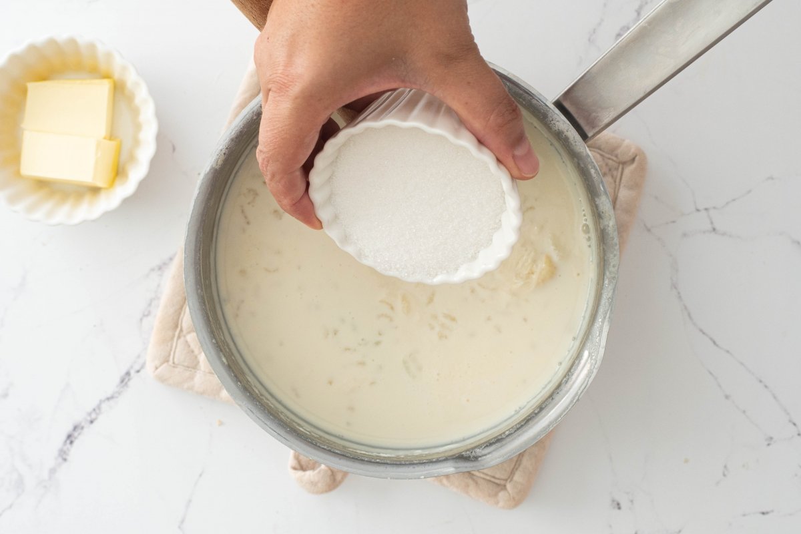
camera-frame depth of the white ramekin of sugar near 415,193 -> 39.8 centimetres
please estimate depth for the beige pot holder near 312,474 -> 49.7 centimetres
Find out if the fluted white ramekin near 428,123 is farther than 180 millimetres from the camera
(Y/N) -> Y
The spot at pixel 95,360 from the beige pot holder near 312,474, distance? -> 13.1 centimetres
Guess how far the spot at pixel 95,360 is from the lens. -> 52.1 centimetres
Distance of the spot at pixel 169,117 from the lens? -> 51.5 centimetres
